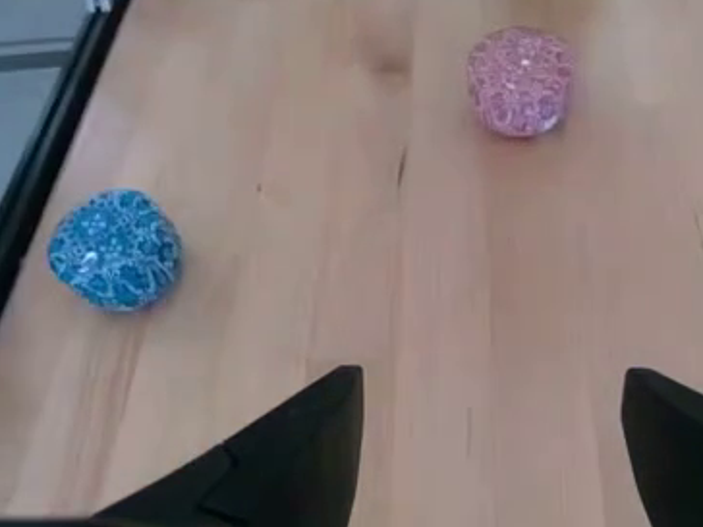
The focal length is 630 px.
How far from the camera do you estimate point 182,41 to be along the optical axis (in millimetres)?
494

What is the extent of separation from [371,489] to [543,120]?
0.223 m

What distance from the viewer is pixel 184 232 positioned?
39.3 cm

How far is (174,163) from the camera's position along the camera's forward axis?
16.80 inches

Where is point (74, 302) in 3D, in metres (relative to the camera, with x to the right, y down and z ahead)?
(-0.157, 0.023, 0.383)

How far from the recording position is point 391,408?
0.303 meters

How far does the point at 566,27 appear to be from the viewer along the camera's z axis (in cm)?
41.5

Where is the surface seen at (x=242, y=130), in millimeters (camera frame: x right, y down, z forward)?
(-70, -87, 429)

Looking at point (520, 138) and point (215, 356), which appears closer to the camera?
point (215, 356)

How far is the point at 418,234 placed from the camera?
35.3cm

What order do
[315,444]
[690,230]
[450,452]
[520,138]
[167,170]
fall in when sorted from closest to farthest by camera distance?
1. [315,444]
2. [450,452]
3. [690,230]
4. [520,138]
5. [167,170]

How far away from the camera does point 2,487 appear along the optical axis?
1.086 ft

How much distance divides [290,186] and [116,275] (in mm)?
112

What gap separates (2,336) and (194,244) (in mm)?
117

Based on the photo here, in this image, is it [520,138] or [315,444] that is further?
[520,138]

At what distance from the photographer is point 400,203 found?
367 mm

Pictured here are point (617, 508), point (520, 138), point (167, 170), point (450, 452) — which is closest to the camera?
point (617, 508)

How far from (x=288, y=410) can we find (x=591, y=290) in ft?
0.849

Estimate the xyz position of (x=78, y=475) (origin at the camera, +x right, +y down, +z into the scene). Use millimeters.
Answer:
(-133, 105, 325)

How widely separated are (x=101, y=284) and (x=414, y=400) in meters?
0.171

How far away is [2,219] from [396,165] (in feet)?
0.814

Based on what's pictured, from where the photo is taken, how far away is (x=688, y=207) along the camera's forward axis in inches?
12.64

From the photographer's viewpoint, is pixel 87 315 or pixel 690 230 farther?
pixel 87 315
